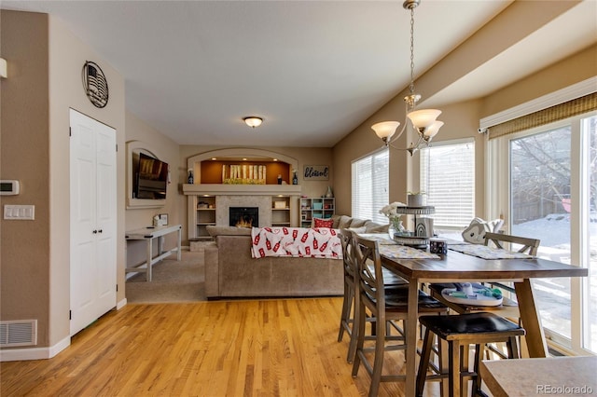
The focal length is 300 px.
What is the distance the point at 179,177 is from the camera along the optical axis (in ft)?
24.8

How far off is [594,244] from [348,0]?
264cm

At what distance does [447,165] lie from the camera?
3.76m

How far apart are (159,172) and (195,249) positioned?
2.24 meters

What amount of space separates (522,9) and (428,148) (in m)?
1.92

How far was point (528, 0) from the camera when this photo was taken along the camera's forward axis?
2.07 m

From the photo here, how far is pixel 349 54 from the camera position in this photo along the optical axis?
294 centimetres

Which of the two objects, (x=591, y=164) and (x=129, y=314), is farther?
(x=129, y=314)

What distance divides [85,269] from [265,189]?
5055mm

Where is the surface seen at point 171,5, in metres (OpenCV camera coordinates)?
(-0.94, -1.43, 2.21)

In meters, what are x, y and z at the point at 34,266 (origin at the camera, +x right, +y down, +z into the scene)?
(-2.02, 0.52, 2.29)

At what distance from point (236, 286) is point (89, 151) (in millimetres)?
2085

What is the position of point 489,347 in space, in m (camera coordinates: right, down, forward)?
(1.31, 1.02, 2.06)

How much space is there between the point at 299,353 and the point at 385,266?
1.07 m

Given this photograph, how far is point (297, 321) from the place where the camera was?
3.01 metres

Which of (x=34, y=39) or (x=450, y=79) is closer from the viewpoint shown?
(x=34, y=39)

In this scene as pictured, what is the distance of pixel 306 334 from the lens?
271 centimetres

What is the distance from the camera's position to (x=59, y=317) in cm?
239

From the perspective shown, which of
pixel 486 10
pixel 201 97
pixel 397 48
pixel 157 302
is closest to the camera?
pixel 486 10

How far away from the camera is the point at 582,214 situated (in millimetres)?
2383

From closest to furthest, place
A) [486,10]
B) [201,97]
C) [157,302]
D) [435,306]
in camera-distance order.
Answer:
[435,306] < [486,10] < [157,302] < [201,97]

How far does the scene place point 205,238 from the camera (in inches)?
293
